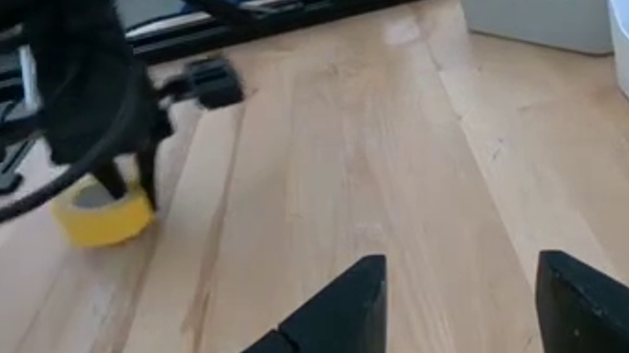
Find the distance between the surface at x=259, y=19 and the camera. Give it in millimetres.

Approximately 741 mm.

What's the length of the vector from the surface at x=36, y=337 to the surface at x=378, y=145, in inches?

Approximately 10.5 in.

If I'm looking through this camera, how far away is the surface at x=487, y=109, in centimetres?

Approximately 47.2 cm.

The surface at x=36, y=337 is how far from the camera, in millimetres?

Approximately 403 mm.

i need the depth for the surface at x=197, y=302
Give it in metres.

Approximately 0.384 m.

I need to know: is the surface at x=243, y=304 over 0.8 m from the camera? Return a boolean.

False

